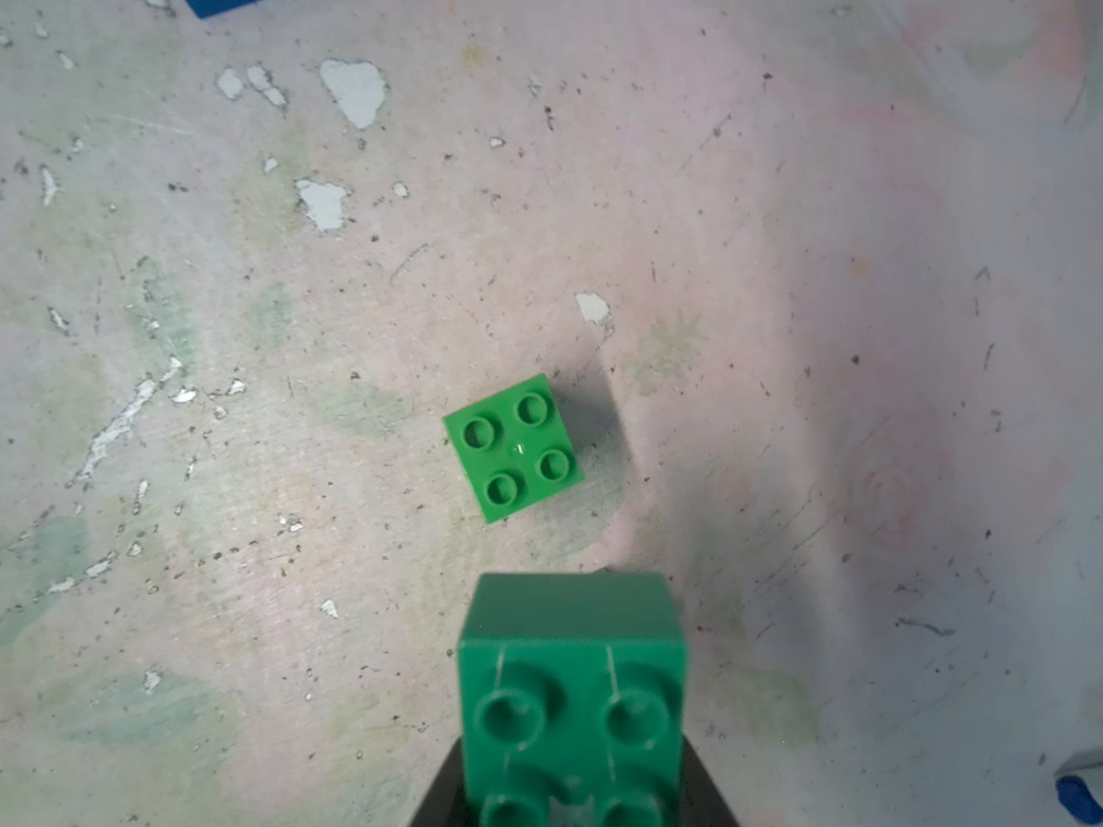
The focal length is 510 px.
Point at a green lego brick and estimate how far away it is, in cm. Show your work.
Pixel: (507, 433)
Opposite edges: (492, 395), (539, 500)
Span in the image = √((539 - 492)² + (500 - 395)²) = 115 px
Actual span ≈ 3.1 cm
Distance = focal length × actual span / span in the image = 510 × 3.1 / 115 = 13.7 cm
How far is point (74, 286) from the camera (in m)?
0.161
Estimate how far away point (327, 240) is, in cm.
17.0
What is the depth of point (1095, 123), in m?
0.207
